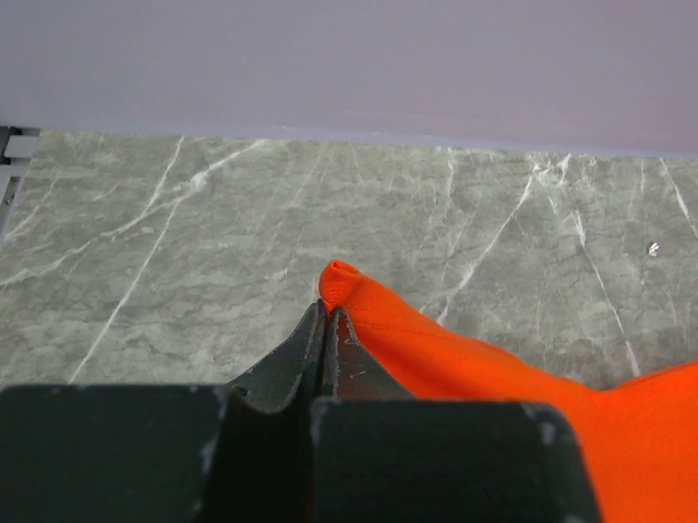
How far is the spot at (x=445, y=196) from me, looking through this camera in inches? Answer: 13.7 inches
The spot at (x=239, y=136) is how far from the camera in inches? Answer: 14.0 inches
How far off is the spot at (x=259, y=94) from the spot at (x=332, y=189) in inches? Answer: 3.6 inches
what is distance of the spot at (x=259, y=94) to the camera
I need it in inches. Answer: 12.8 inches
Compute the depth of the spot at (x=592, y=377) in camera coordinates. I need it in inches. Answer: 11.8 inches
Check whether the distance from the camera to the spot at (x=338, y=197) exceeds 7.9 inches. (Y/N) Answer: Y
